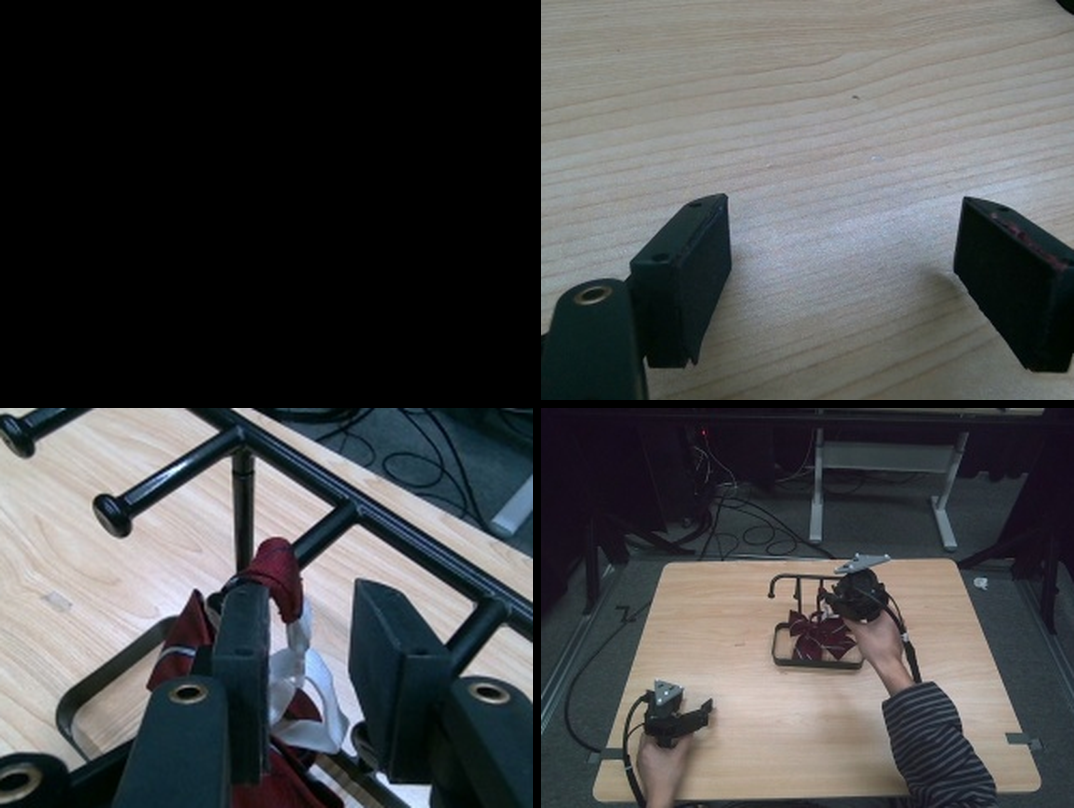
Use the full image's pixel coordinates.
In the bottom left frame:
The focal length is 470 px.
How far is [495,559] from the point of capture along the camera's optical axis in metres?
0.376

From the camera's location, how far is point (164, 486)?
12.9 centimetres

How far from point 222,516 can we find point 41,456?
174 mm

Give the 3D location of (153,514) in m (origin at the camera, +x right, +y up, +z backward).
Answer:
(-0.091, 0.076, -0.379)

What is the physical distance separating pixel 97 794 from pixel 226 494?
355 millimetres

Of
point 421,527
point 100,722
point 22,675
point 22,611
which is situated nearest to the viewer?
point 100,722

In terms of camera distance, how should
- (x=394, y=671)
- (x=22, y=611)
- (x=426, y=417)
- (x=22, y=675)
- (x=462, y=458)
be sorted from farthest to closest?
(x=426, y=417) > (x=462, y=458) > (x=22, y=611) > (x=22, y=675) > (x=394, y=671)

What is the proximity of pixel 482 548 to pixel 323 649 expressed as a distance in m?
0.173

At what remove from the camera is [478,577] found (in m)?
0.113

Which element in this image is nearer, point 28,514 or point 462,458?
point 28,514

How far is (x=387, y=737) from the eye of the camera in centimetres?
8.0

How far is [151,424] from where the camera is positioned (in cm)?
44.5

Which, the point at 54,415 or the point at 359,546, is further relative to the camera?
the point at 359,546

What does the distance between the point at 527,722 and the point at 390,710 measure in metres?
0.021

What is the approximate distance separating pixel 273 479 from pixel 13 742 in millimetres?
282

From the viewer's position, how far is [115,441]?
0.428m

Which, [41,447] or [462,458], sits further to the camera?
[462,458]

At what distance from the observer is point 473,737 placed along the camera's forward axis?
62mm

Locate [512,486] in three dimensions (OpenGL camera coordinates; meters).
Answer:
(0.757, 0.374, -1.418)

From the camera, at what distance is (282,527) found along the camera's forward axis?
14.98 inches

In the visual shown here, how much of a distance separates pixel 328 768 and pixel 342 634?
0.097m

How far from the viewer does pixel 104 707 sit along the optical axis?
276mm

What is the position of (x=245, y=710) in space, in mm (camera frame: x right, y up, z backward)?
(-3, -17, -76)
